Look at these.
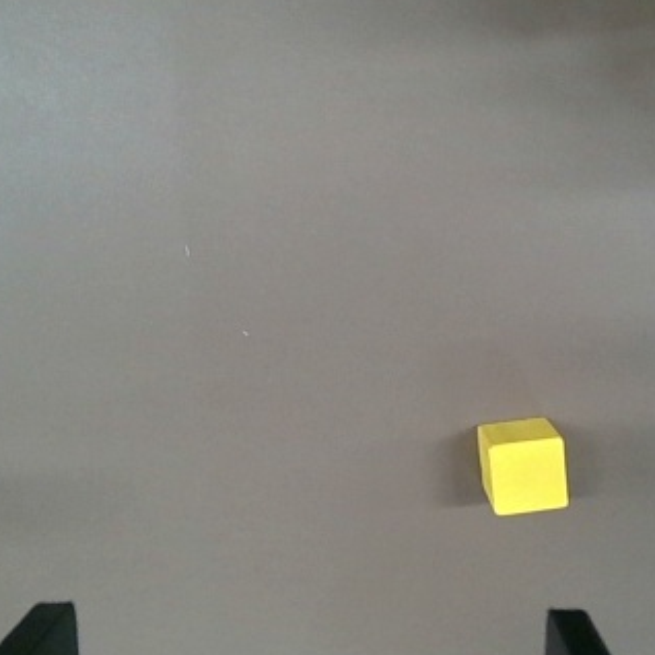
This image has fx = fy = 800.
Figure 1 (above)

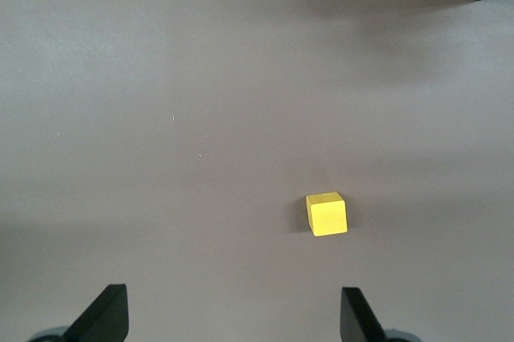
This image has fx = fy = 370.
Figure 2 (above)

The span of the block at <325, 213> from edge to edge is 0.057 m.
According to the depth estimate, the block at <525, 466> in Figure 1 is 0.520 m from the camera.
